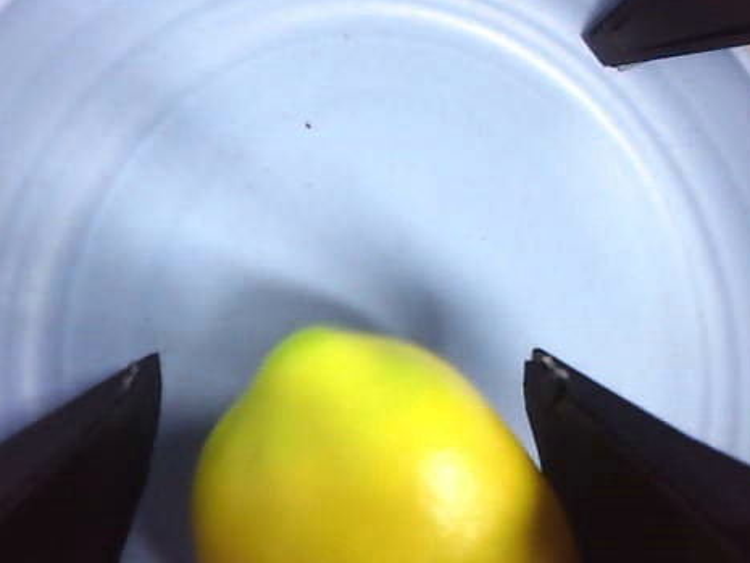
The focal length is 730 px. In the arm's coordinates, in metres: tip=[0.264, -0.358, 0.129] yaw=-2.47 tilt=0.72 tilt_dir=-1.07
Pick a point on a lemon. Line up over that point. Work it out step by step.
Lemon: pixel (381, 484)
Where the gripper would land: (345, 376)
Offset right in the picture ≈ 0.000 m
Offset up in the picture ≈ -0.019 m
Picture right, in the arm's axes = (cos(yaw), sin(yaw)) = (cos(-2.47), sin(-2.47)) = (-0.783, -0.622)
Picture up, in the arm's axes = (-sin(yaw), cos(yaw)) = (0.622, -0.783)
Move = offset right × picture right + offset up × picture up = 0.000 × (-0.783, -0.622) + (-0.019) × (0.622, -0.783) = (-0.012, 0.015) m
Goal = tip + move = (0.264, -0.358) + (-0.012, 0.015) = (0.252, -0.343) m
Length of the move = √((-0.012)² + 0.015²) = 0.019 m
Lined up before moving (within 0.02 m)? 0.019 < 0.02, so yes
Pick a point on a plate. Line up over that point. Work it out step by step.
Plate: pixel (350, 84)
Where the gripper would land: (345, 376)
Offset right in the picture ≈ 0.004 m
Offset up in the picture ≈ 0.069 m
Picture right, in the arm's axes = (cos(yaw), sin(yaw)) = (cos(-2.47), sin(-2.47)) = (-0.783, -0.622)
Picture up, in the arm's axes = (-sin(yaw), cos(yaw)) = (0.622, -0.783)
Move = offset right × picture right + offset up × picture up = 0.004 × (-0.783, -0.622) + 0.069 × (0.622, -0.783) = (0.040, -0.057) m
Goal = tip + move = (0.264, -0.358) + (0.040, -0.057) = (0.304, -0.415) m
Length of the move = √(0.040² + (-0.057)²) = 0.070 m
Lined up before moving (within 0.02 m)? 0.070 ≥ 0.02, so no
